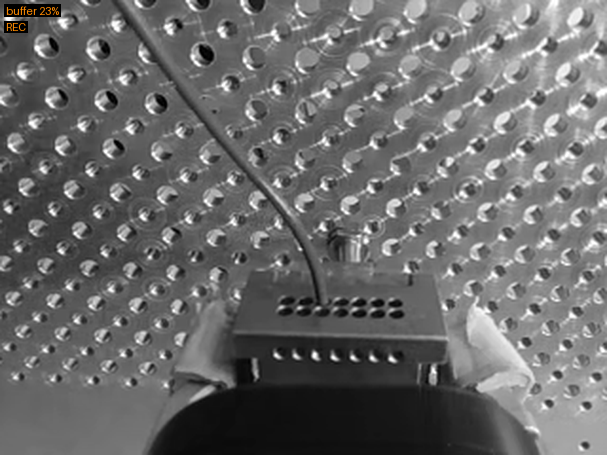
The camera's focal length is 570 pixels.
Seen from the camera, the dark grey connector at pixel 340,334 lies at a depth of 0.111 metres.
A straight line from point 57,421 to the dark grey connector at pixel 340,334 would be 0.276 metres long.
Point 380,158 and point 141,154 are 0.101 metres apart.
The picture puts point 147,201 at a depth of 0.258 metres.
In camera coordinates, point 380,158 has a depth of 0.240 metres.
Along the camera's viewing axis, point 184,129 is 0.243 metres out.
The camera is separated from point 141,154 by 0.248 metres.
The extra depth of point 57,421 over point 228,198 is 0.075 metres.
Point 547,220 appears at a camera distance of 0.247 metres.
